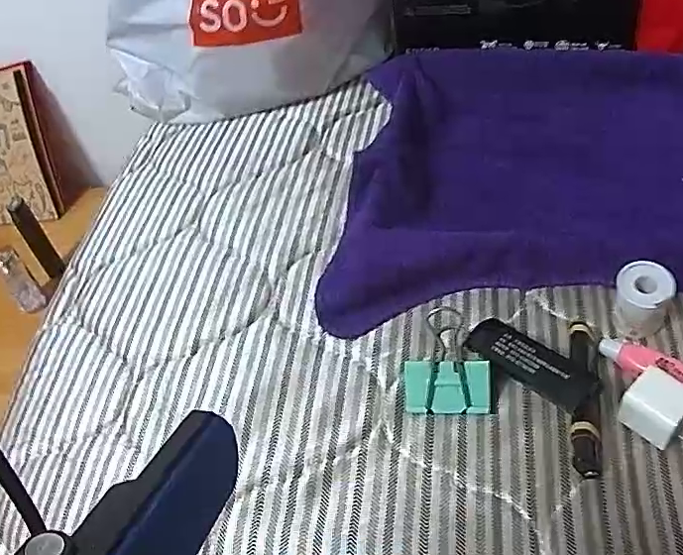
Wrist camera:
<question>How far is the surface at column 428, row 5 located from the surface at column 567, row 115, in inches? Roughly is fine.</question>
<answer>6 in</answer>
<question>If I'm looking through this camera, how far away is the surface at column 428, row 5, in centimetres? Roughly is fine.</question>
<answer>46 cm</answer>
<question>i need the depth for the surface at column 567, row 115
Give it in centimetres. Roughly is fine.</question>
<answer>42 cm</answer>
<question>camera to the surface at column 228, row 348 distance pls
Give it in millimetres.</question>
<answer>348 mm</answer>
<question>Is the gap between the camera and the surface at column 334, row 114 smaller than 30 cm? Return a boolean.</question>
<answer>False</answer>
